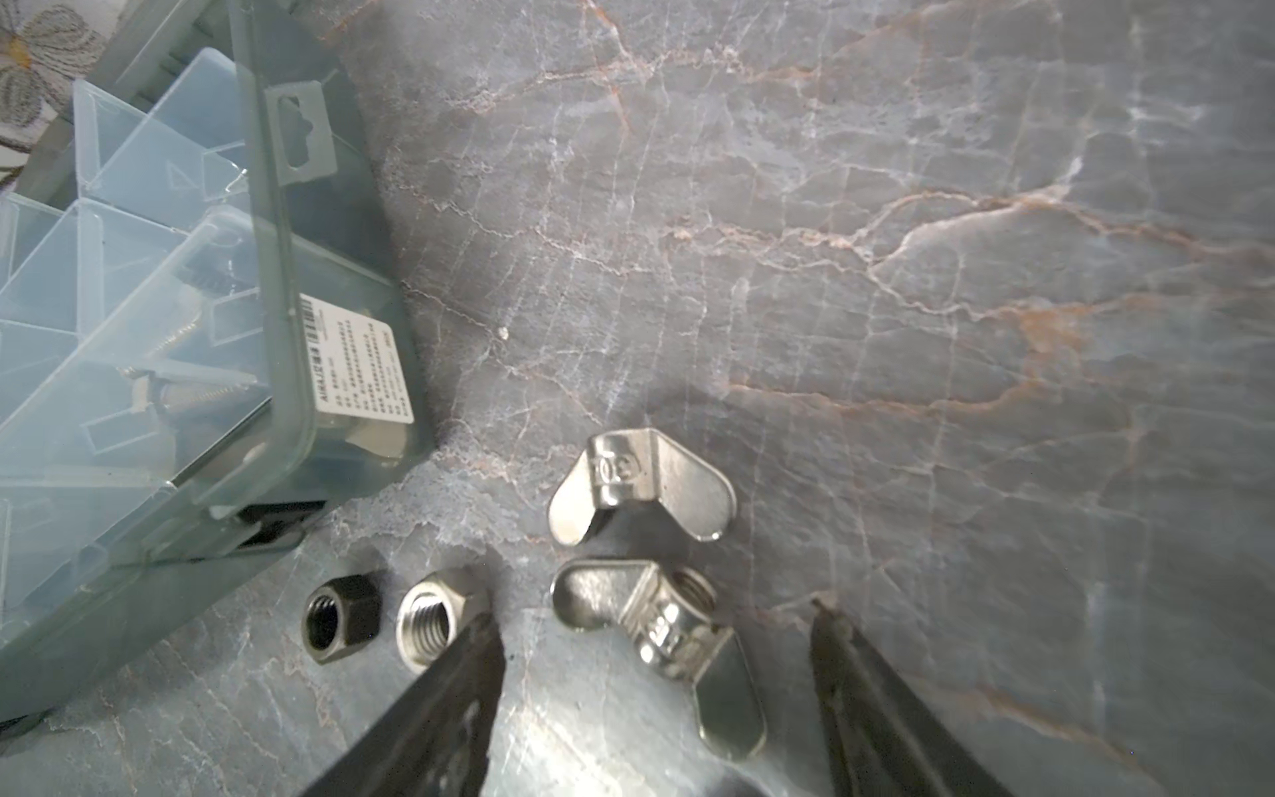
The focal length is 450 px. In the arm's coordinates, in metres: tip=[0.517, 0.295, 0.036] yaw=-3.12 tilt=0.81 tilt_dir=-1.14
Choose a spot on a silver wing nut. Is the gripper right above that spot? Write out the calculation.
Silver wing nut: pixel (666, 625)
Spot straight below the gripper: (653, 636)
Gap right in the image ≈ 0.003 m
Gap up in the image ≈ 0.002 m
Image right, in the arm's axes = (cos(yaw), sin(yaw)) = (cos(-3.12), sin(-3.12)) = (-1.000, -0.022)
Image up, in the arm's axes = (-sin(yaw), cos(yaw)) = (0.022, -1.000)
Move = gap right × image right + gap up × image up = 0.003 × (-1.000, -0.022) + 0.002 × (0.022, -1.000) = (-0.003, -0.002) m
Target = tip + move = (0.517, 0.295) + (-0.003, -0.002) = (0.514, 0.293) m
Length of the move = √((-0.003)² + (-0.002)²) = 0.004 m
Lined up (within 0.02 m)? 0.004 < 0.02, so yes
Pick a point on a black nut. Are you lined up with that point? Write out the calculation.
Black nut: pixel (340, 618)
Spot straight below the gripper: (653, 636)
Gap right in the image ≈ -0.103 m
Gap up in the image ≈ -0.005 m (measured parallel to the ground, though from here the point appears above the landing spot)
Image right, in the arm's axes = (cos(yaw), sin(yaw)) = (cos(-3.12), sin(-3.12)) = (-1.000, -0.022)
Image up, in the arm's axes = (-sin(yaw), cos(yaw)) = (0.022, -1.000)
Move = gap right × image right + gap up × image up = -0.103 × (-1.000, -0.022) + (-0.005) × (0.022, -1.000) = (0.103, 0.007) m
Target = tip + move = (0.517, 0.295) + (0.103, 0.007) = (0.620, 0.302) m
Length of the move = √(0.103² + 0.007²) = 0.103 m
Lined up (within 0.02 m)? 0.103 ≥ 0.02, so no
